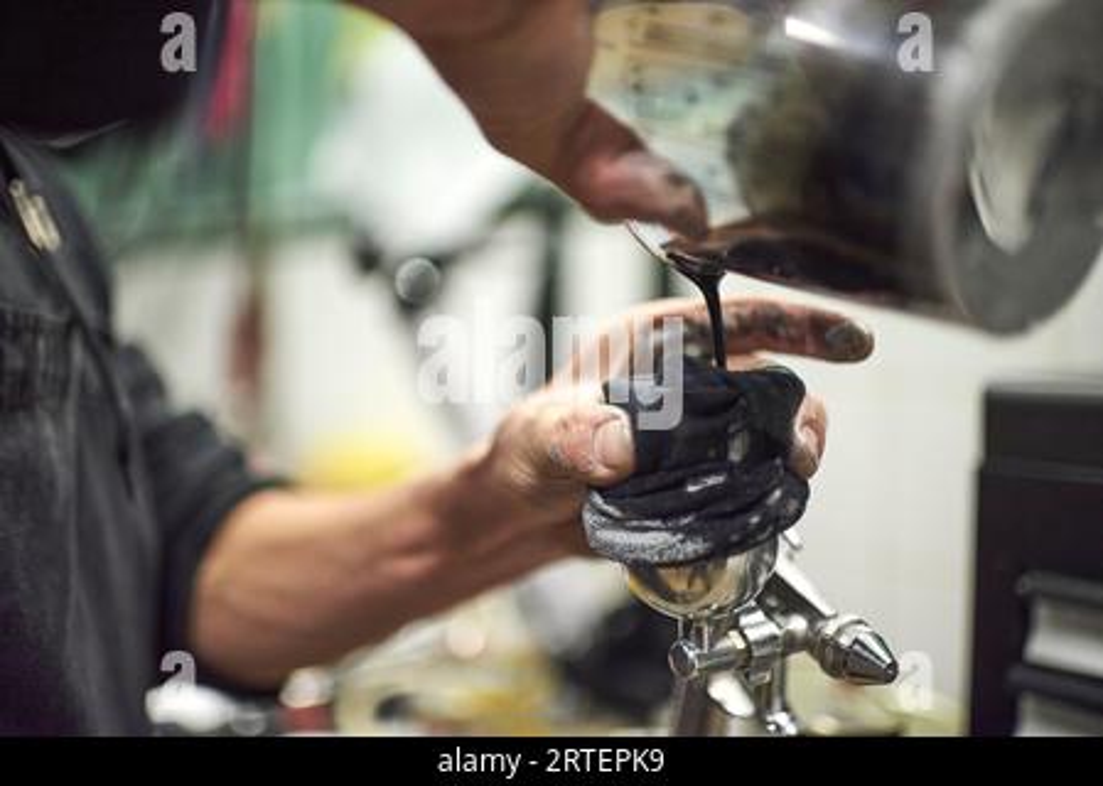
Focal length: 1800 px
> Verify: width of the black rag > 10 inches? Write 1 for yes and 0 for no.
0
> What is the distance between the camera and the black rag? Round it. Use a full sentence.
The black rag is at a depth of 35 inches.
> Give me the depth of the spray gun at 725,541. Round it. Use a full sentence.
The camera sees the spray gun at 725,541 at a depth of 35 inches.
